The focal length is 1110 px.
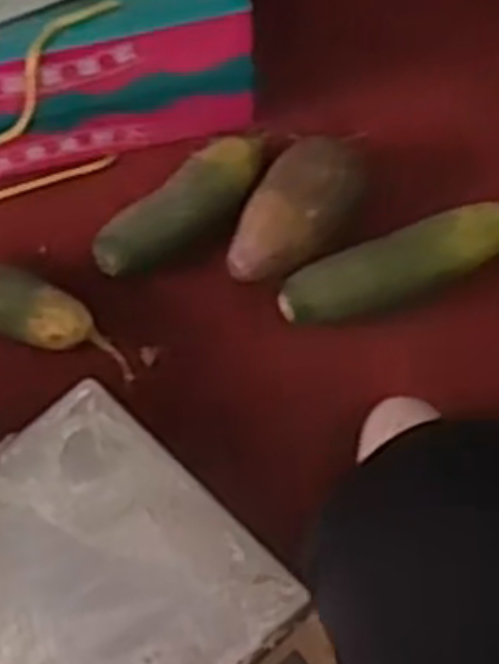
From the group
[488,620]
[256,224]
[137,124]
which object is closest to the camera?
[488,620]

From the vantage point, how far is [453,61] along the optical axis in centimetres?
125.0

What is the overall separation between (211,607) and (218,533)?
0.171 feet

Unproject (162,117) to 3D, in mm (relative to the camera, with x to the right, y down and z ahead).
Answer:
(-77, -187, 1006)

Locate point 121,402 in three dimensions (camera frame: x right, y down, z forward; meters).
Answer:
(-0.092, 0.051, 0.794)

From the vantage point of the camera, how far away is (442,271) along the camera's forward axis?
0.905m

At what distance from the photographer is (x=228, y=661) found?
2.299 ft

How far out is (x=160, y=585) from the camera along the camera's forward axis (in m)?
0.727

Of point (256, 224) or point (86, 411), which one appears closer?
point (86, 411)

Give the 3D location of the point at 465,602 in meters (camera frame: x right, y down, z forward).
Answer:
(0.088, 0.110, 0.445)

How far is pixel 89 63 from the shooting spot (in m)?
0.929

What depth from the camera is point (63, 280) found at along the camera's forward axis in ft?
3.162

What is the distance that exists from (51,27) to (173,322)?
25.3 cm

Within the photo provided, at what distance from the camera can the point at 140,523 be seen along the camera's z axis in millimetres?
748

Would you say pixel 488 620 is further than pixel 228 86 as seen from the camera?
No

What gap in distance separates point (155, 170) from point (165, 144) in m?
0.026

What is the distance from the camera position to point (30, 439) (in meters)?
0.786

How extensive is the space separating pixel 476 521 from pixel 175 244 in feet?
1.815

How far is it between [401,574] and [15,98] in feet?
2.050

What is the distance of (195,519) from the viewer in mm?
750

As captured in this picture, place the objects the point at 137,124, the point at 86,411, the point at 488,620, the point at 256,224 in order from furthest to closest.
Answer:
the point at 137,124 → the point at 256,224 → the point at 86,411 → the point at 488,620

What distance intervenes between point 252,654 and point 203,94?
504 mm
